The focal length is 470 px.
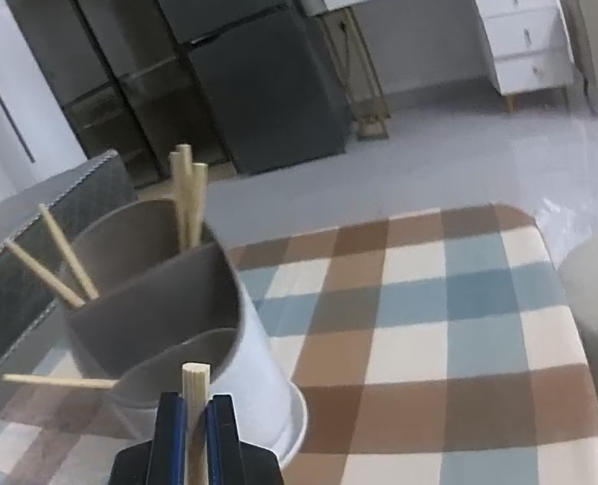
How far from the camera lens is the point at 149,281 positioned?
27.1 cm

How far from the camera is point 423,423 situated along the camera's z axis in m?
0.289

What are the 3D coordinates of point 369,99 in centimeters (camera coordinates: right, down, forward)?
(35.6, -68.3, 216.9)

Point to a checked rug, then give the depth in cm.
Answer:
(451, 336), 35.2 cm

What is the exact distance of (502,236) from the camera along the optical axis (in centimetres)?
44.2

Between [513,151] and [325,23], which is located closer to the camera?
[513,151]

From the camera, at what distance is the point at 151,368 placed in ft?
0.813

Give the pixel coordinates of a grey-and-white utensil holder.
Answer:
[185,314]

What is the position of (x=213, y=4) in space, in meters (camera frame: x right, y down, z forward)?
(-0.286, -0.937, 1.637)

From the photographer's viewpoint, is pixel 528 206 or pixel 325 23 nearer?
pixel 528 206

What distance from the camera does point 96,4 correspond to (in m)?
1.800

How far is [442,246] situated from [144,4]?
1856mm

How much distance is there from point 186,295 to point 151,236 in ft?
0.160

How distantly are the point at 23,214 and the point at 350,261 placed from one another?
0.842 metres

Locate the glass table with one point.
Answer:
[48,480]

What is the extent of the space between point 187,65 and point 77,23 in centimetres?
60.5

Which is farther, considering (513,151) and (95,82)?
(95,82)

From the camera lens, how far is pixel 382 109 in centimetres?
214.3

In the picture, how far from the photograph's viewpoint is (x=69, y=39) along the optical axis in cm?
191.7

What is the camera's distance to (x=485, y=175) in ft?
4.494
